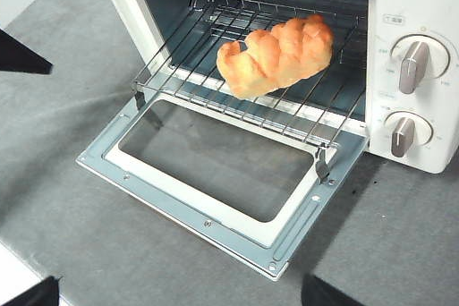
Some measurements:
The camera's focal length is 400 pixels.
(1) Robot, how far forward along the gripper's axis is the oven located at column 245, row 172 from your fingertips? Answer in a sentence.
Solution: The remaining forward travel before the fingers are even with the oven located at column 245, row 172 is 13.1 inches.
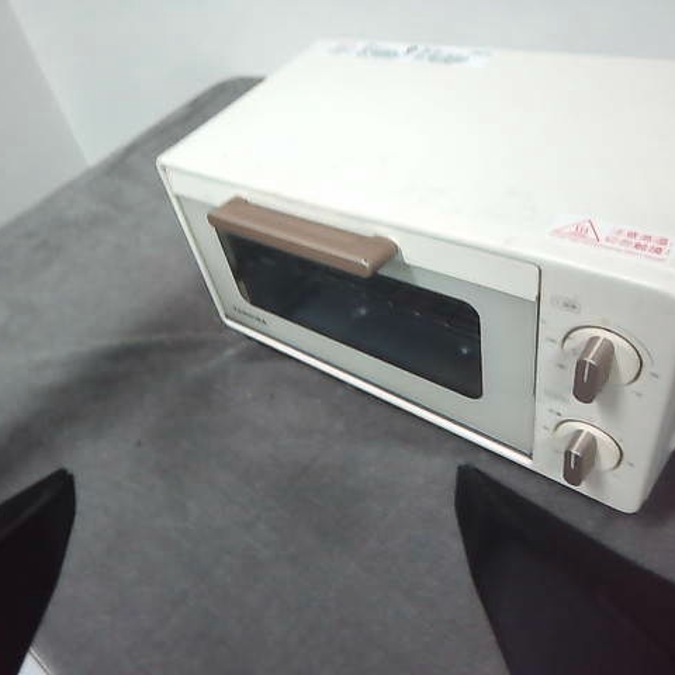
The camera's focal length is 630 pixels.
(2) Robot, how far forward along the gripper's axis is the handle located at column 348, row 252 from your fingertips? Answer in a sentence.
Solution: The remaining forward travel before the fingers are even with the handle located at column 348, row 252 is 9.8 inches.
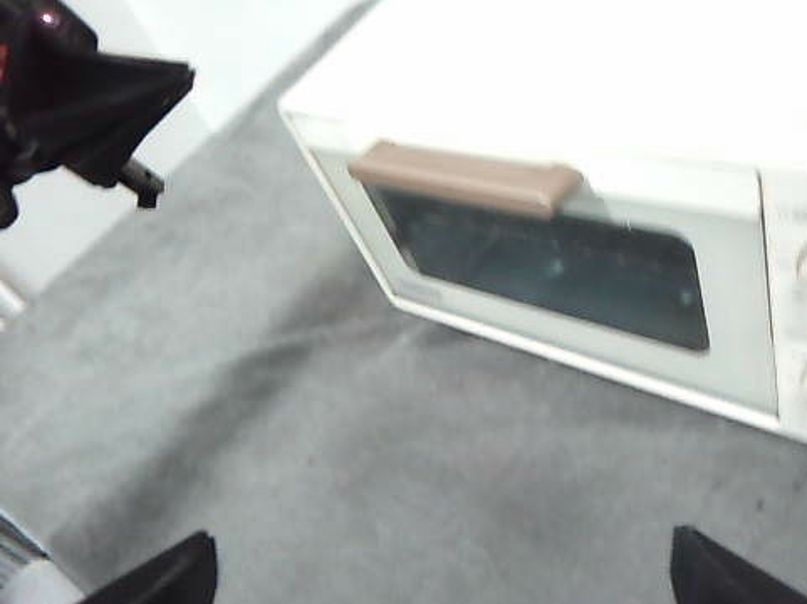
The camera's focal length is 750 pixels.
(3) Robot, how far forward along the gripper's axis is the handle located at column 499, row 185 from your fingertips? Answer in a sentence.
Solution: The remaining forward travel before the fingers are even with the handle located at column 499, row 185 is 10.2 inches.
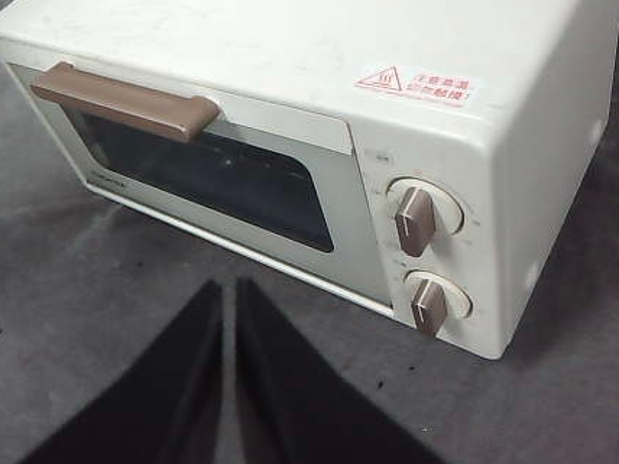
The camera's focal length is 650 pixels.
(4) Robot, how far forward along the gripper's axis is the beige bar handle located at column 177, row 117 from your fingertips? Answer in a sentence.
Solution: The remaining forward travel before the fingers are even with the beige bar handle located at column 177, row 117 is 8.8 inches.
